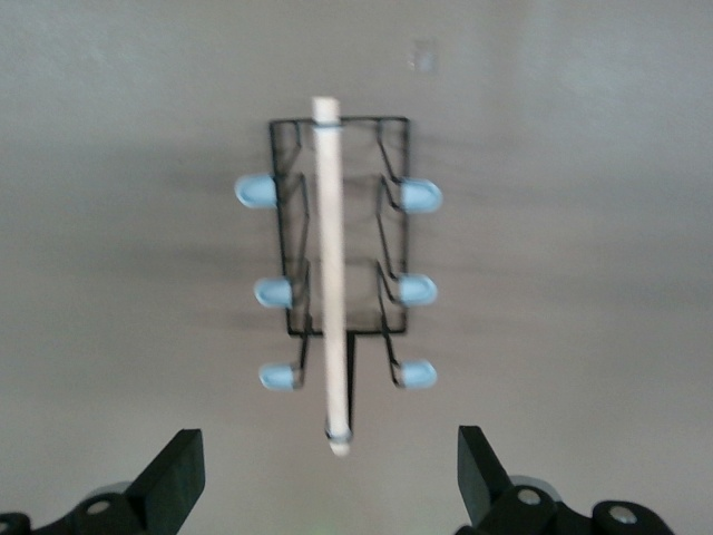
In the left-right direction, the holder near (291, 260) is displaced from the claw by 6 cm to the left.
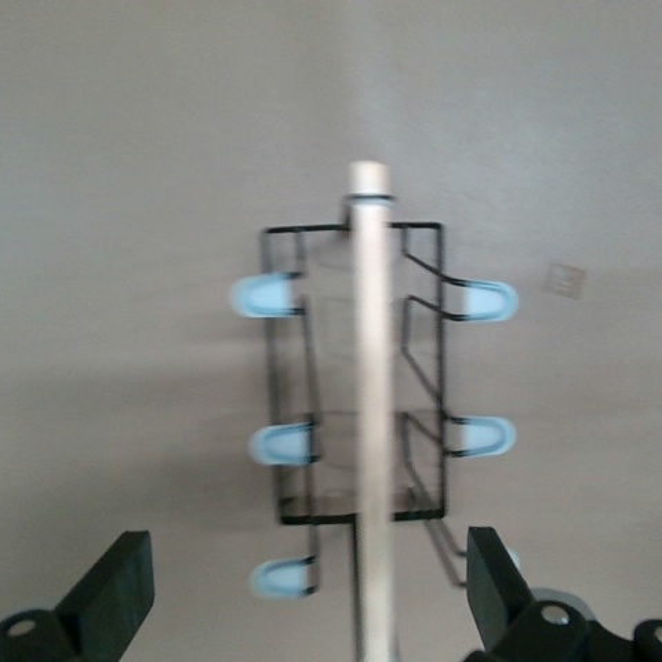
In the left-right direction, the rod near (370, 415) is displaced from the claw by 2 cm to the right.
